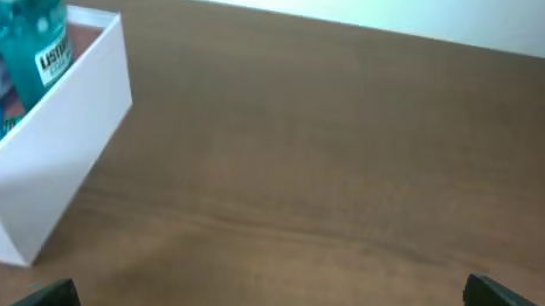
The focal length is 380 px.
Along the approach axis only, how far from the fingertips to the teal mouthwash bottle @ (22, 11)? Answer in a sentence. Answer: The approach depth from the fingertips to the teal mouthwash bottle @ (22, 11) is about 0.184 meters.
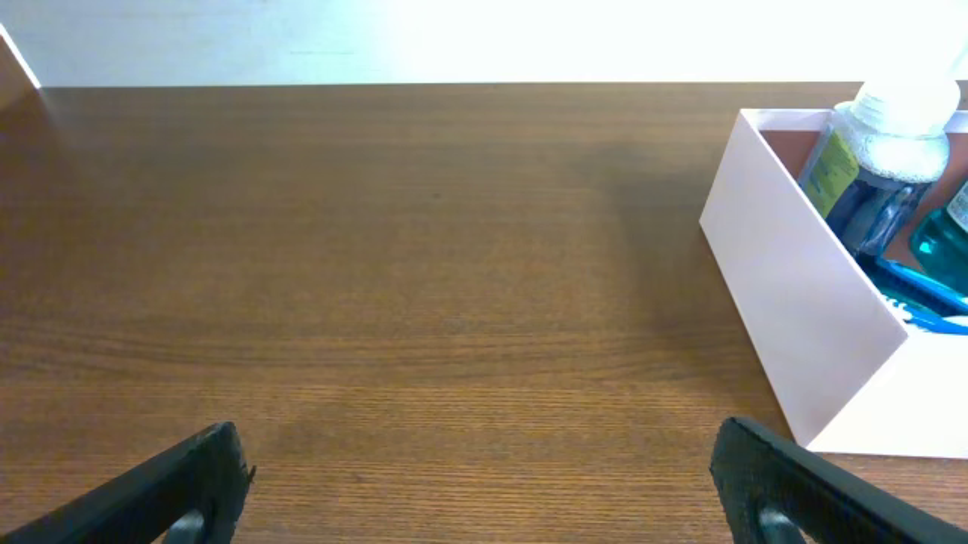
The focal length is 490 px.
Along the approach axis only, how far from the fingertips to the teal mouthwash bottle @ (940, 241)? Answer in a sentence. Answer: The approach depth from the fingertips to the teal mouthwash bottle @ (940, 241) is about 0.237 meters.
